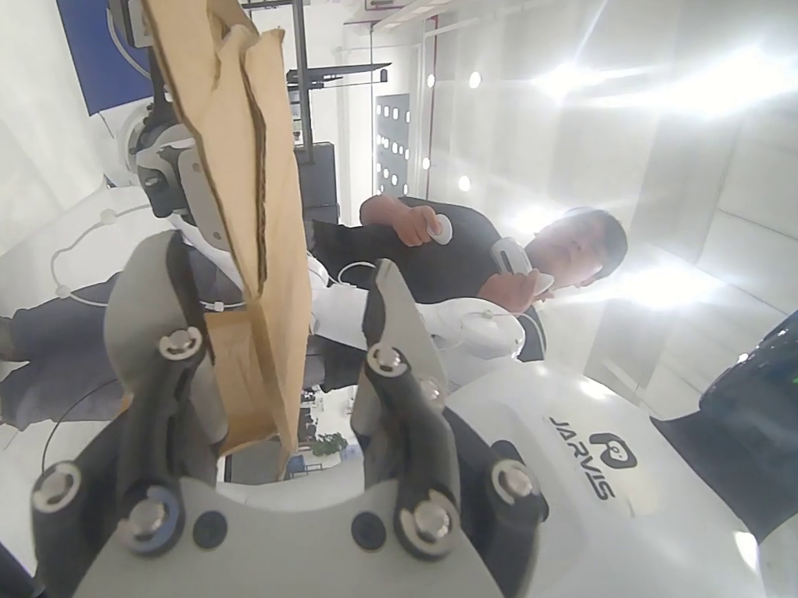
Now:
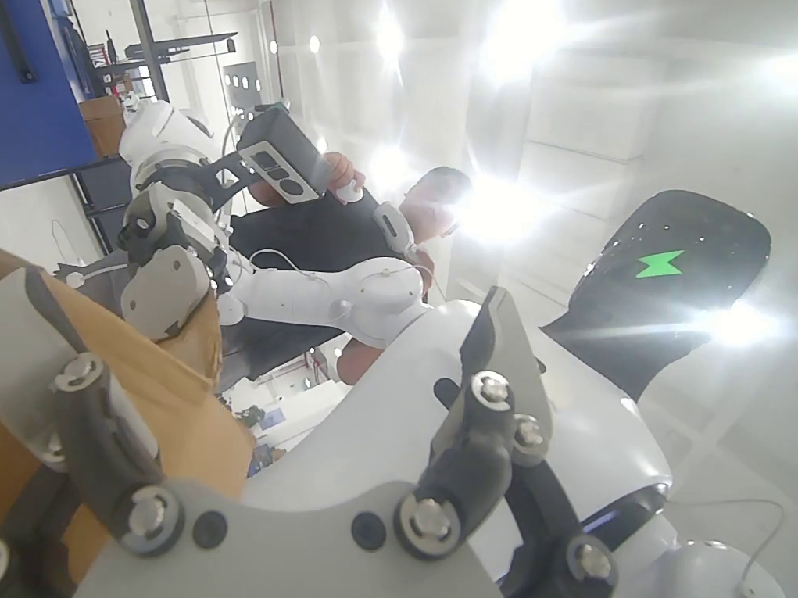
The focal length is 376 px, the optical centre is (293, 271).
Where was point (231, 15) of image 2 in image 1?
[394, 48]
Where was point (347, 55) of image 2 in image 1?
[509, 93]
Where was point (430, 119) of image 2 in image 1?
[597, 170]
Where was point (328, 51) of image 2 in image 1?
[489, 88]
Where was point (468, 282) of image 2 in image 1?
[614, 364]
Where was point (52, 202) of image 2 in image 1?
hidden
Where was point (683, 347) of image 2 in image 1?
out of view
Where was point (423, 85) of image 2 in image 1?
[594, 132]
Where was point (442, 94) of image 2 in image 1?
[617, 144]
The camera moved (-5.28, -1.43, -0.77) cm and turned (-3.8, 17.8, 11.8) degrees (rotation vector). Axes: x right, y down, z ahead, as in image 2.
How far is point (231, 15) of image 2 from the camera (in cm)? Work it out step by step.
Same point in image 1: (394, 48)
Lens distortion: small
Corrected for the turn = (394, 48) rotated by (3.8, -17.8, -11.8) degrees = (226, 12)
Shift in x = 226 − 231 = -5 px, too small to triangulate
Estimated depth ≈ 747.1 cm
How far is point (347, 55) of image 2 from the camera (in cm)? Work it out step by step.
Same point in image 1: (509, 93)
Lens distortion: small
Corrected for the turn = (509, 93) rotated by (3.8, -17.8, -11.8) degrees = (340, 55)
Shift in x = 340 − 347 = -7 px, too small to triangulate
Estimated depth ≈ 654.8 cm
